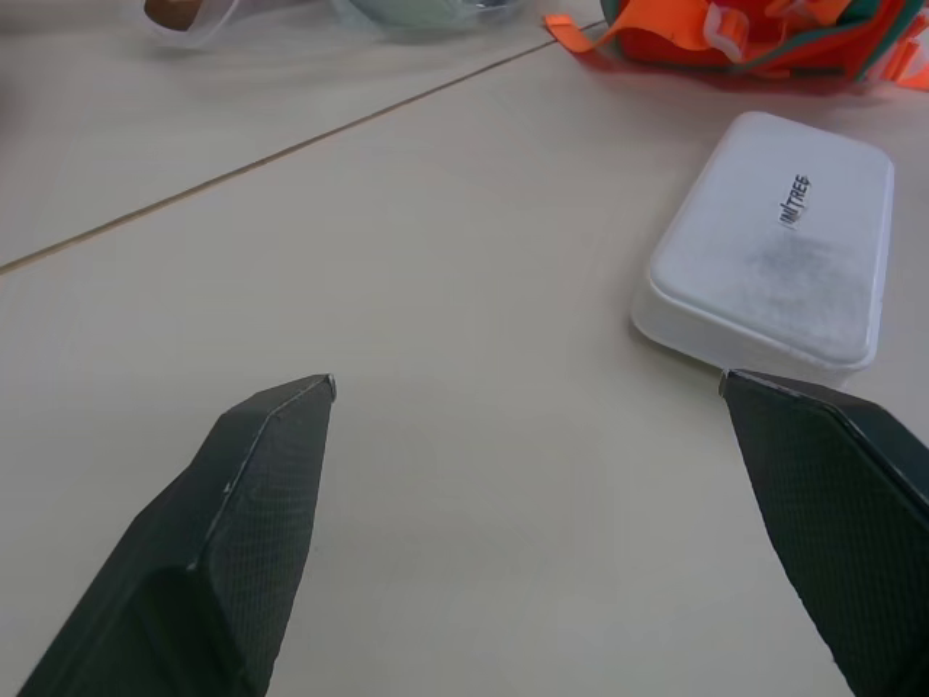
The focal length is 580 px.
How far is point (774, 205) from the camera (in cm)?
23.7
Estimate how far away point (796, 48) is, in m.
0.356
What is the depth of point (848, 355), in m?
0.185
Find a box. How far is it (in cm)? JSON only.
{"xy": [768, 240], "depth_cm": 22.2}
